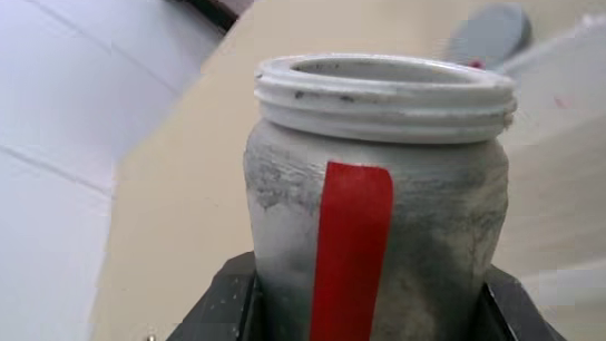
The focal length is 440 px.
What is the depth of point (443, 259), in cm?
6.4
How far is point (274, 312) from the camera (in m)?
0.073
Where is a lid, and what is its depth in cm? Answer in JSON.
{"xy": [396, 99], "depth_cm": 5.7}
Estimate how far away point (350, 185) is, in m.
0.059
